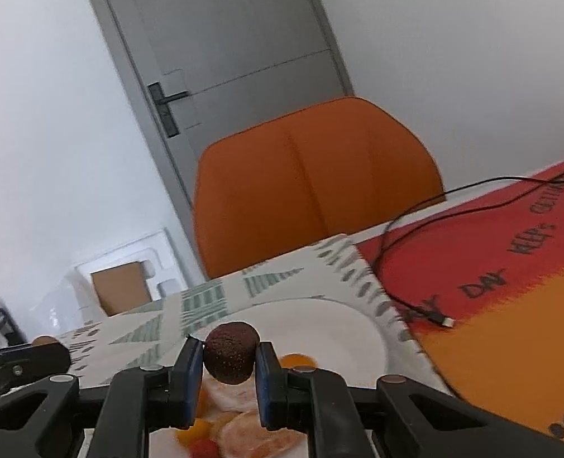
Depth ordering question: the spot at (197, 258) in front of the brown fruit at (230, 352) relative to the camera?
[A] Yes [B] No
B
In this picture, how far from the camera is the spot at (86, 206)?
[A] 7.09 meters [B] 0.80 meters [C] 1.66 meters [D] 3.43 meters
C
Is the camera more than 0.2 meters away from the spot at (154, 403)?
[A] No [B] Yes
A
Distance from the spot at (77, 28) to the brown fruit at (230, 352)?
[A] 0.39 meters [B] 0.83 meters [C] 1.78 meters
C
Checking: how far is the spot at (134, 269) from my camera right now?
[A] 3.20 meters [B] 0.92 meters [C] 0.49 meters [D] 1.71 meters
D
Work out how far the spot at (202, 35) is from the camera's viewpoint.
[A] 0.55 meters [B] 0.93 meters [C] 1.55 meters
C
